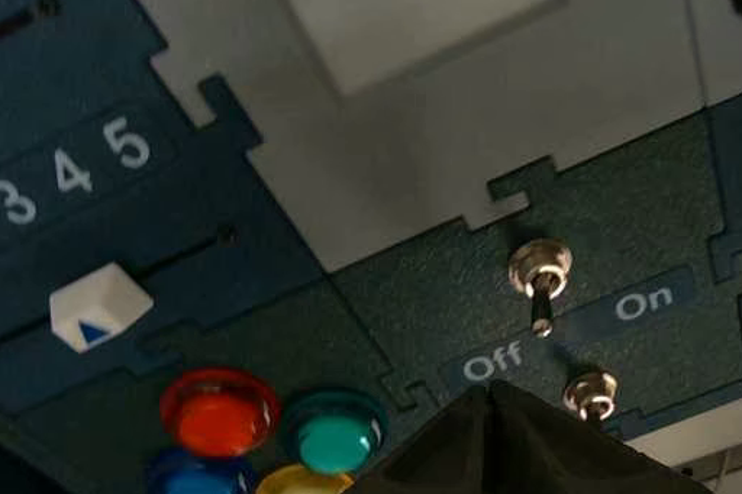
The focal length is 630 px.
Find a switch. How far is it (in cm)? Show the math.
Location: (102, 302)
Endpoints: (83, 277), (114, 338)
Apparent size = √((114 - 83)² + (338 - 277)²) = 68 px
True size ≈ 1.6 cm
Depth = focal length · true size / apparent size = 630 · 1.6 / 68 = 14.8 cm
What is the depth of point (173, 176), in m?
0.138
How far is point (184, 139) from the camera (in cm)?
13.4
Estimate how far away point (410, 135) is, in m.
0.140
